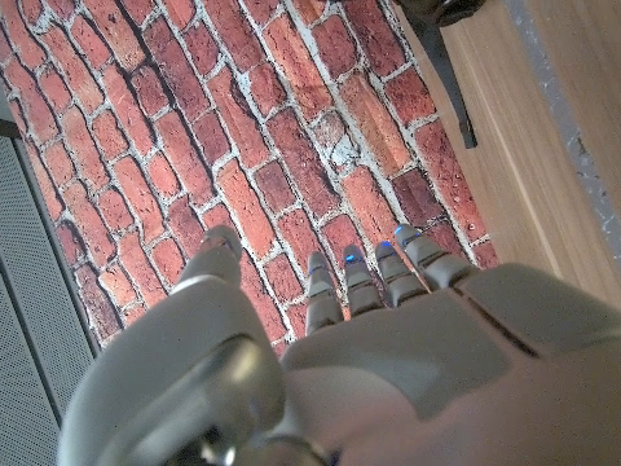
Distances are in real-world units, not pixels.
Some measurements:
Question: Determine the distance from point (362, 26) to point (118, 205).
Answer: about 0.580 metres

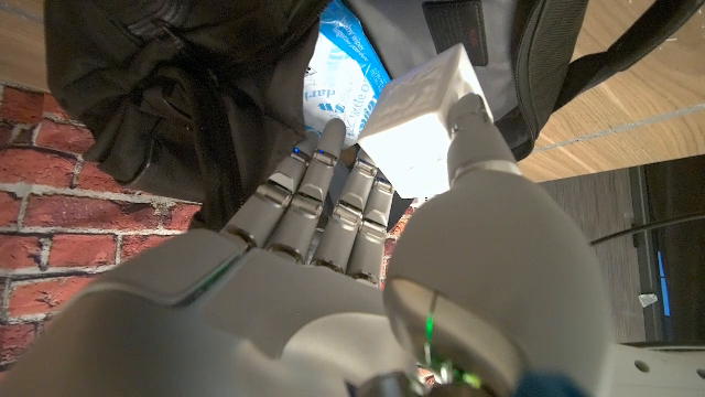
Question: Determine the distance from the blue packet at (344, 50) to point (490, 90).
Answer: about 0.133 metres

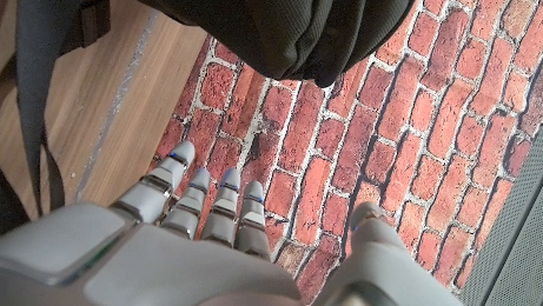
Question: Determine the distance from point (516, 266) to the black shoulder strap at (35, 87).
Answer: about 1.736 metres

